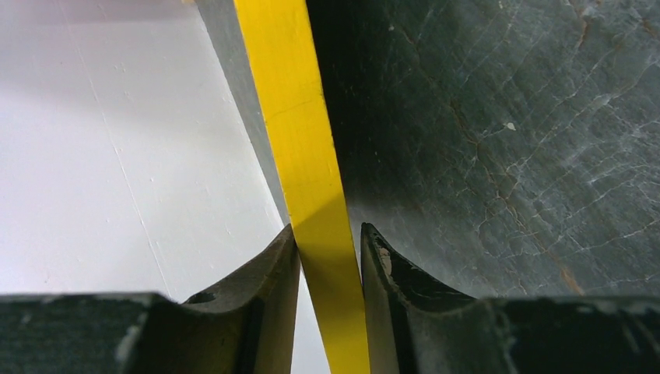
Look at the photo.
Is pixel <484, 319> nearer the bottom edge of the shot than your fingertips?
Yes.
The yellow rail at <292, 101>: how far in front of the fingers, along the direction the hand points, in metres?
0.009 m.
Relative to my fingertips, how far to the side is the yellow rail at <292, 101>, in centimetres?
1.2 cm to the left.
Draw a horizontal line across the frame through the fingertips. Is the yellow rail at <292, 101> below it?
No.
